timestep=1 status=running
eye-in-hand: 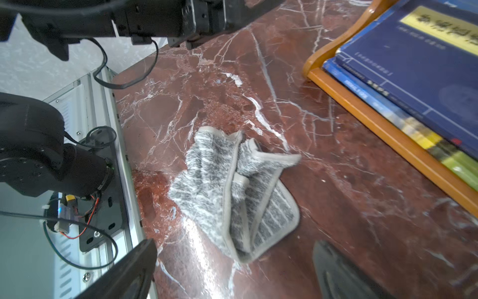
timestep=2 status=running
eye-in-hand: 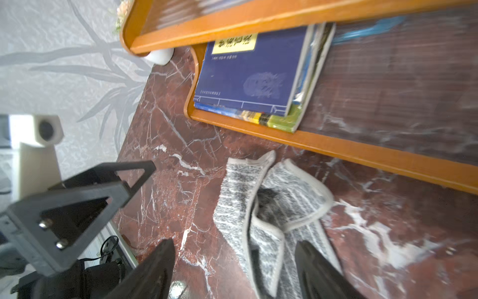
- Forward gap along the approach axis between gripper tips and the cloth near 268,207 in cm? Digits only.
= 10.4
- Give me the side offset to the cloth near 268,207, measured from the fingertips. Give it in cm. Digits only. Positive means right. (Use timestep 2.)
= 4.5
